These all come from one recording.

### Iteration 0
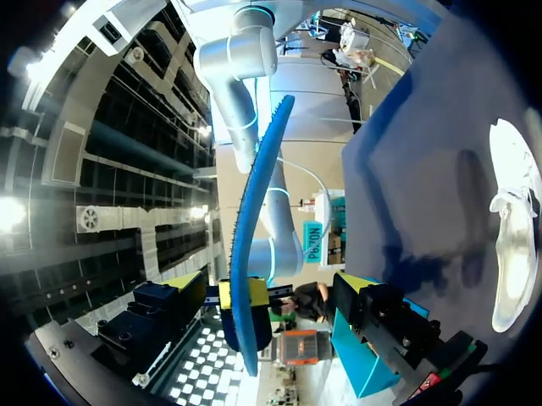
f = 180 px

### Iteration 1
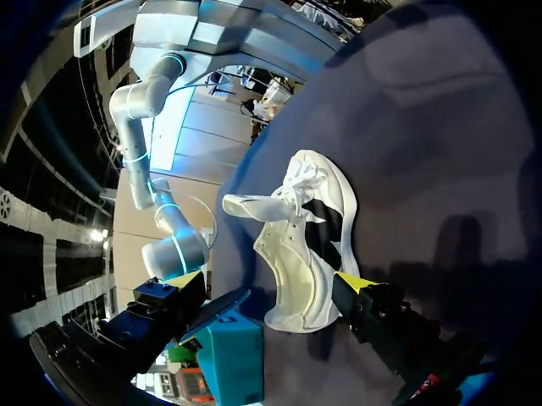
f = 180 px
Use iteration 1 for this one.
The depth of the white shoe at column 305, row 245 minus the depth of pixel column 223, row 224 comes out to -2.3 ft.

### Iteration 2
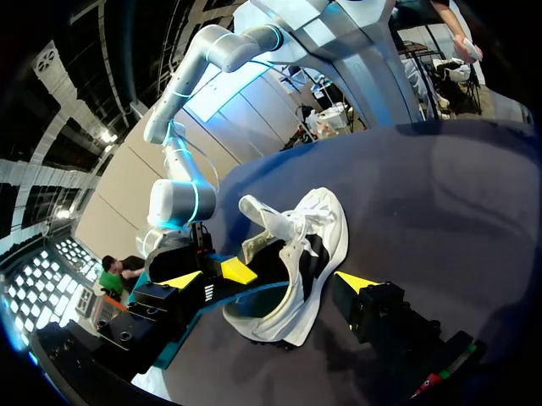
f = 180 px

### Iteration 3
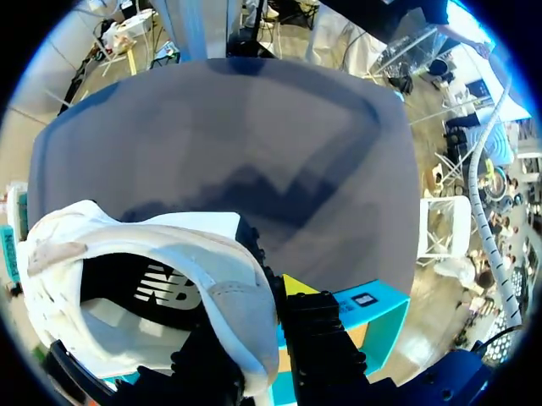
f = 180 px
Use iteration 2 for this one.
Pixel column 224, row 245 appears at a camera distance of 1.8 ft.

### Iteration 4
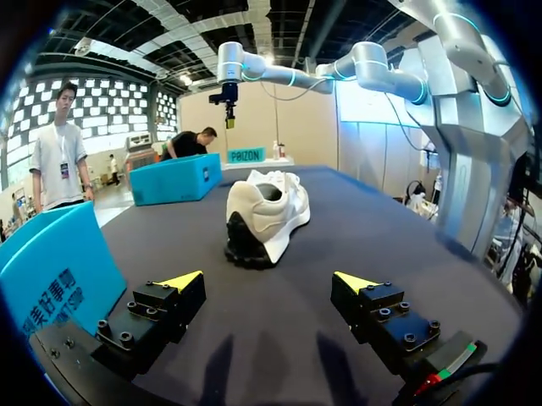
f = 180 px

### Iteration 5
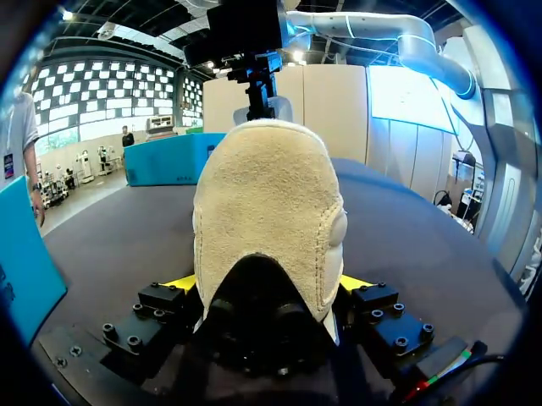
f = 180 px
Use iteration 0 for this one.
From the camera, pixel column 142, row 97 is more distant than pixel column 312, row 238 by 6.3 ft.
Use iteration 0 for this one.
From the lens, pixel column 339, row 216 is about 5.9 ft away.
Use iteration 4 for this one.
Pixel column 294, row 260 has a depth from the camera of 0.9 ft.
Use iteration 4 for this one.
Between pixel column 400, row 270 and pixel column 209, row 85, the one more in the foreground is pixel column 400, row 270.
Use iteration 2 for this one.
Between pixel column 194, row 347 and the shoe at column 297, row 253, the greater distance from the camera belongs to pixel column 194, row 347.
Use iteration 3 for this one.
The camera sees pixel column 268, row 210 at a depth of 1.2 ft.
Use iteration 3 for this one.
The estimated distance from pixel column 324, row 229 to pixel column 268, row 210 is 0.5 ft.
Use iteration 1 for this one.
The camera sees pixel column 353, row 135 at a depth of 0.9 ft.
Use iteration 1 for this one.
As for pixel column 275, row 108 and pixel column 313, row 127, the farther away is pixel column 275, row 108.
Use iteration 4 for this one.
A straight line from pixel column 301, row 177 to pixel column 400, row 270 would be 2.2 ft long.
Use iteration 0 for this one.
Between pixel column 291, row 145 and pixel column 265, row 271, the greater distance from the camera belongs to pixel column 291, row 145.
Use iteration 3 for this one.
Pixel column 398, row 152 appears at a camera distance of 1.5 ft.
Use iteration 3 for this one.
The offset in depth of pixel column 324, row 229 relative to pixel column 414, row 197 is -0.2 ft.
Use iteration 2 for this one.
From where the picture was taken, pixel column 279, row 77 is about 8.2 ft away.
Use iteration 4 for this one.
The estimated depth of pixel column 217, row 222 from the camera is 1.3 ft.
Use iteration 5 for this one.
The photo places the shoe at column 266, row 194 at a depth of 0.3 ft.
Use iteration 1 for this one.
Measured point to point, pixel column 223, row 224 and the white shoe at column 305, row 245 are 2.4 ft apart.
